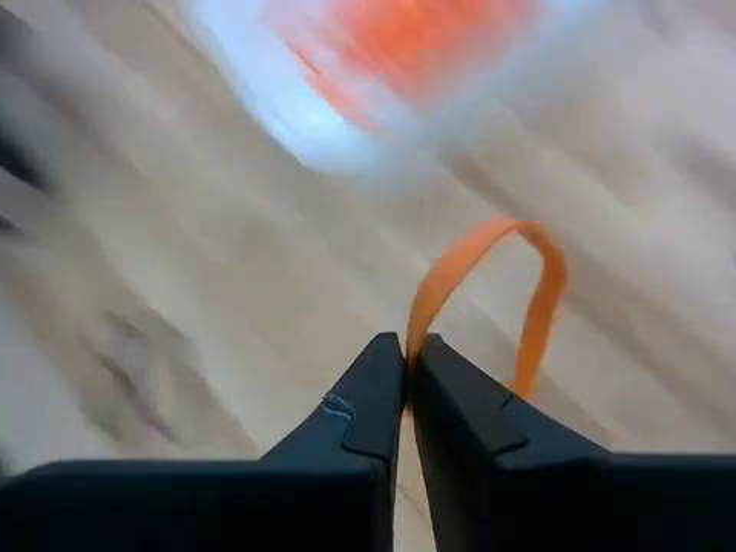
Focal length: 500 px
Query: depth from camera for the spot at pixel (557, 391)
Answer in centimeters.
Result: roughly 23.0 cm
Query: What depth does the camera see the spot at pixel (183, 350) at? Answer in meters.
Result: roughly 0.282 m
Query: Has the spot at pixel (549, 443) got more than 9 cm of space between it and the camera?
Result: no
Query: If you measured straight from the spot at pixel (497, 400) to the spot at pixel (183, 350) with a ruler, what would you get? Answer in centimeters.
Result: roughly 24.3 cm
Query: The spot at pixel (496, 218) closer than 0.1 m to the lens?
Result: no
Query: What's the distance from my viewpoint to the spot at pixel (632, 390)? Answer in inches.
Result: roughly 8.7 in
